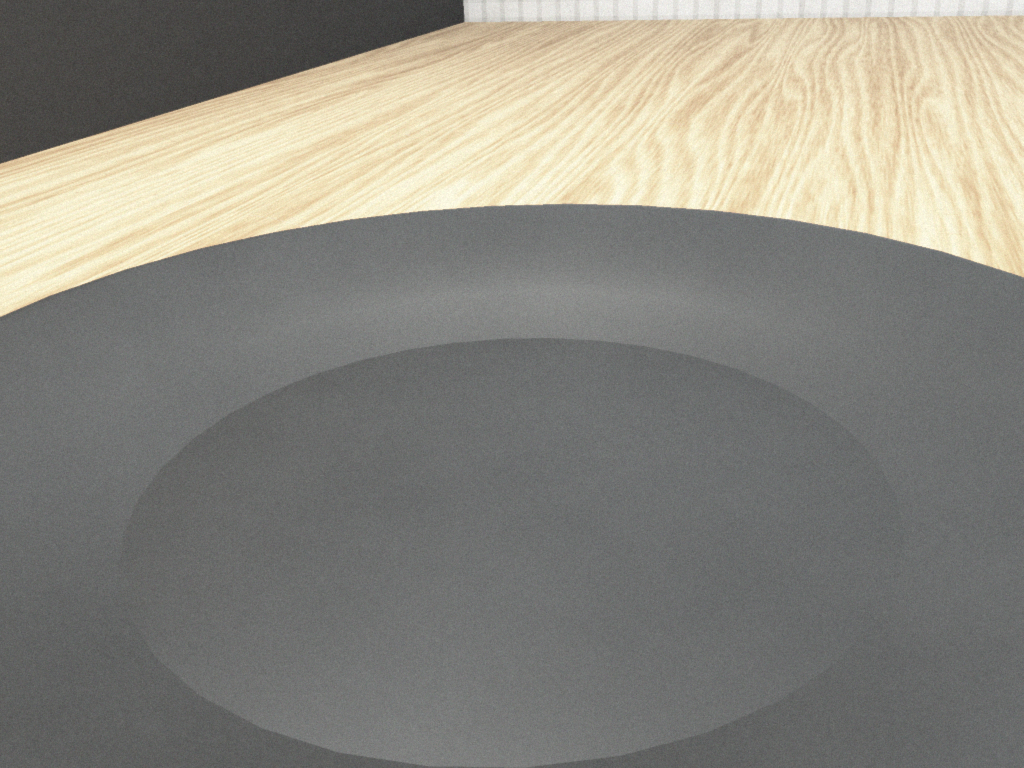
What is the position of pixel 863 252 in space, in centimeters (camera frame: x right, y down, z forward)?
(8.7, -3.3, 24.7)

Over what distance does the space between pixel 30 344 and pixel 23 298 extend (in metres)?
0.104

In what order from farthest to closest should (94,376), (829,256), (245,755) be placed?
(829,256), (94,376), (245,755)

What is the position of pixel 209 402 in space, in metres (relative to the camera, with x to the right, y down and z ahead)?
(-0.068, 0.004, 0.223)

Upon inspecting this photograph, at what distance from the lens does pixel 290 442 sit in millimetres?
208

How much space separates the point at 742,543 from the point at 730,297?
0.324 feet

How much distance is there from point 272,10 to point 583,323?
0.557 metres

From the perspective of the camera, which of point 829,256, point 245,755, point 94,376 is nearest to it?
point 245,755

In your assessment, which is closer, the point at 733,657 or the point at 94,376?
the point at 733,657

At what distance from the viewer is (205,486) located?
0.634 ft

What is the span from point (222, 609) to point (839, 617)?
0.096 meters

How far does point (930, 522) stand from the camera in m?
0.169

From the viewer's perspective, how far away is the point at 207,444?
20.9 centimetres

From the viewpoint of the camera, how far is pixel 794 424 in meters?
0.206

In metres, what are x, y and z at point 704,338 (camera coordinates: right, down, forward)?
(0.047, -0.011, 0.244)

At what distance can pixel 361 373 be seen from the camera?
239 mm

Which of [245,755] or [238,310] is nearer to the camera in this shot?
[245,755]

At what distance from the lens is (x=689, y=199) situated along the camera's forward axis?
38.3 cm

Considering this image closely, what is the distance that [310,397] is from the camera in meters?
0.228

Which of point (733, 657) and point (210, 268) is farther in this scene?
point (210, 268)

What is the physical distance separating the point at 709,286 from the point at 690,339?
2.1 centimetres

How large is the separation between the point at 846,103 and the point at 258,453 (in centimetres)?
45.1

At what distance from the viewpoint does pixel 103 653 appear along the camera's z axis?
0.481 feet
